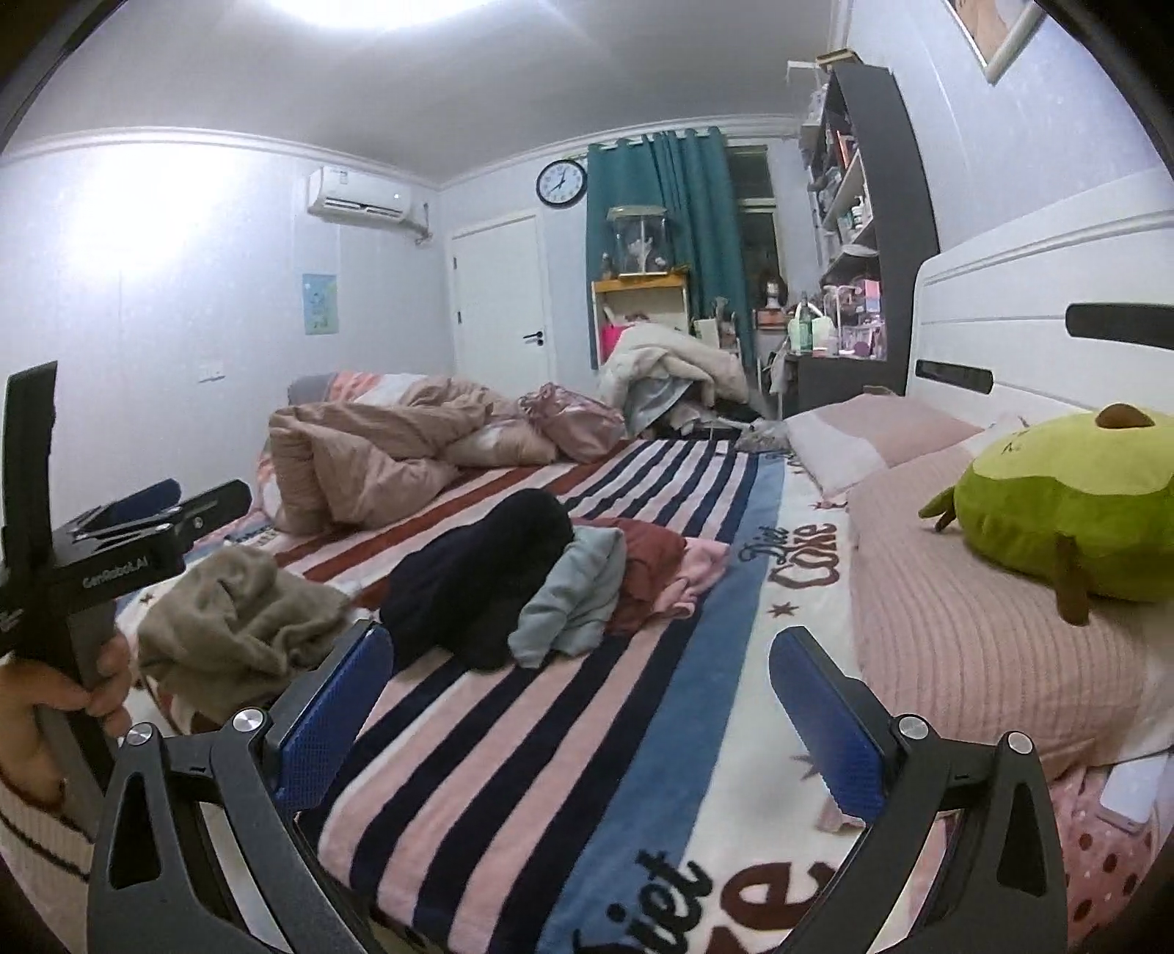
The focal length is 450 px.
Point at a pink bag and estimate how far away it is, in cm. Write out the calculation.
Location: (585, 428)
Opposite edges: (542, 386), (610, 450)
Span in the image = sqrt((610 - 542)^2 + (450 - 386)^2) = 93 px
Actual span: about 26.3 cm
Depth = focal length * actual span / span in the image = 450 * 26.3 / 93 = 127.3 cm
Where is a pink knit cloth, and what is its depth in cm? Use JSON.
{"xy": [703, 564], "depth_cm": 57.4}
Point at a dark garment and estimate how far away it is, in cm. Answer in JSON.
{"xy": [458, 594], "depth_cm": 45.9}
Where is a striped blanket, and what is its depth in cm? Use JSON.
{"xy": [637, 796], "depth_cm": 28.1}
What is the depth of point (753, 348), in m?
2.71
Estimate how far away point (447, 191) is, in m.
3.17
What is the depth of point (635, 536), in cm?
56.0
